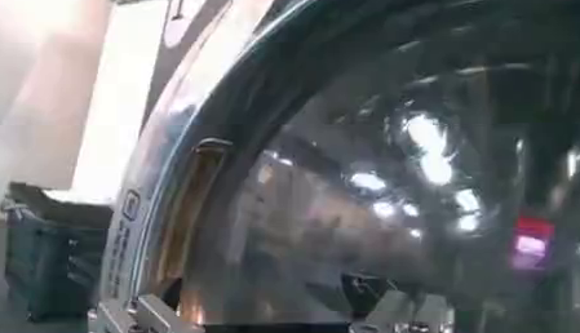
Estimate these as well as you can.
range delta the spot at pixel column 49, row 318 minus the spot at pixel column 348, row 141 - 110 cm.
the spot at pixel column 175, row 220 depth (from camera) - 31 cm.
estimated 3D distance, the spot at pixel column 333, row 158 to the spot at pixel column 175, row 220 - 12 cm.
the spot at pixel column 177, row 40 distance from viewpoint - 39 cm.
